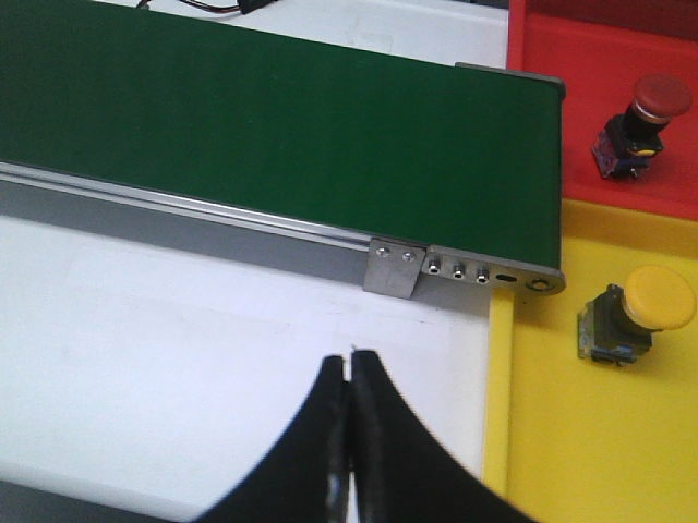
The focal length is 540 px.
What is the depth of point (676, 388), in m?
0.347
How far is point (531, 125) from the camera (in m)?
0.361
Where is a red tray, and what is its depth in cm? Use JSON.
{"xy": [556, 65], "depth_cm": 49.1}
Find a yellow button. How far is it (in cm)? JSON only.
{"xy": [638, 312], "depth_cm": 29.2}
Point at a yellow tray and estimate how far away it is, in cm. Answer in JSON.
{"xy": [589, 437], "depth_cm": 32.8}
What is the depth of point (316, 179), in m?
0.332
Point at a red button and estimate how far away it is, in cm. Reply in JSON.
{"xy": [644, 114], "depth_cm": 37.5}
